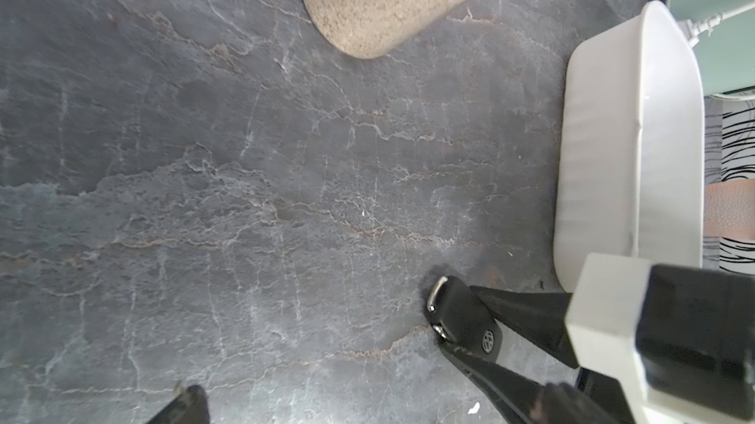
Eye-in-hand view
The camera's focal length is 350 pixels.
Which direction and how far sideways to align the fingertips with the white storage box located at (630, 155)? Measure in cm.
right by 18.5
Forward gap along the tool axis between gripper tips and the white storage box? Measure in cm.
18.0
